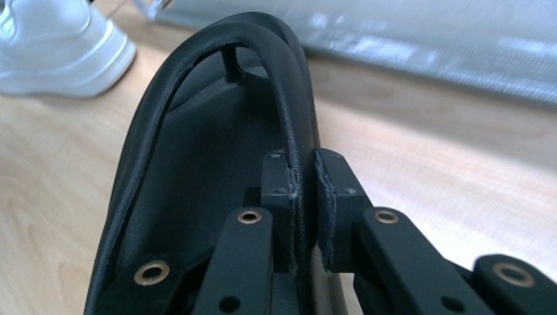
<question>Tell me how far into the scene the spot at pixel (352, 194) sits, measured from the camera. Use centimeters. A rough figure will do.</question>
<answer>8 cm.</answer>
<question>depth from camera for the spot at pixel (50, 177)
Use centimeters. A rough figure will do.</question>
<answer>26 cm.</answer>
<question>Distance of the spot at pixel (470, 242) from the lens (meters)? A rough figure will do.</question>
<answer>0.14 m.</answer>
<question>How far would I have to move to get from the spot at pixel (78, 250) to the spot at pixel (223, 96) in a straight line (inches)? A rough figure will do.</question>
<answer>6 in.</answer>
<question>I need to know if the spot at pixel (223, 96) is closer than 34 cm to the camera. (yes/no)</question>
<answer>Yes.</answer>
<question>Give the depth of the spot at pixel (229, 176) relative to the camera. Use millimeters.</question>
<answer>175 mm.</answer>
